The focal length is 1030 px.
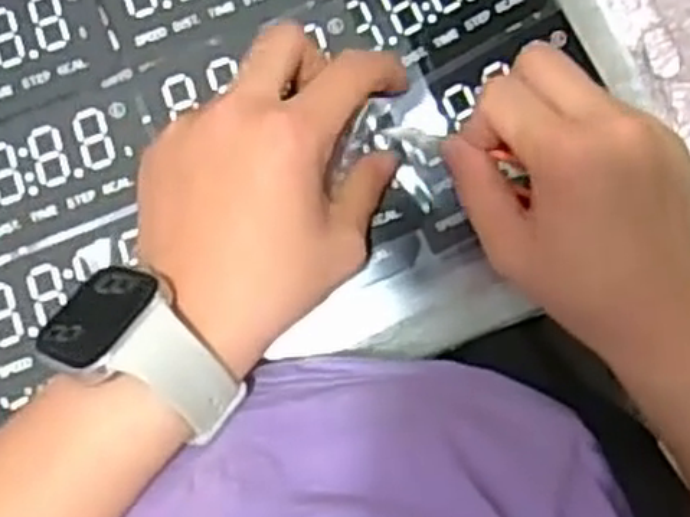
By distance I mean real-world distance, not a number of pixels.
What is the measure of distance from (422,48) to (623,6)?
0.088 metres

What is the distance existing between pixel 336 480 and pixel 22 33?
0.746 ft

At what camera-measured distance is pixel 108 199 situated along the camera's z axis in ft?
1.375

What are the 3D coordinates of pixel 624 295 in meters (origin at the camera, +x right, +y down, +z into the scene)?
(0.097, 0.012, 0.353)

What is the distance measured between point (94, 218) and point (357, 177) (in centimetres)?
11.0

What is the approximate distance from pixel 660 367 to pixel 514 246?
66mm

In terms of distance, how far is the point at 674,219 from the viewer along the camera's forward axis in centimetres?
36.0

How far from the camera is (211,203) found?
349 mm

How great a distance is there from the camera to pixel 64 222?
41.9cm

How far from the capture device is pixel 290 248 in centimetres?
35.1

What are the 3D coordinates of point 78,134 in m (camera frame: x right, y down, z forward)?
(-0.106, -0.051, 0.419)

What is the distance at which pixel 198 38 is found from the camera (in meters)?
0.419

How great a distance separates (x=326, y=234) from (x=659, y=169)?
0.121 m

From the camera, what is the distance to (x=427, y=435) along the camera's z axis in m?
0.328

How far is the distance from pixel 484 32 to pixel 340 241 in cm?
11.7

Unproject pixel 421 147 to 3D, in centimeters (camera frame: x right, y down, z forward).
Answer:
(3.2, -4.6, 41.9)

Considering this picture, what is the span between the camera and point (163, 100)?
16.47 inches

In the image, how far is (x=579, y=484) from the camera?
34.0 centimetres
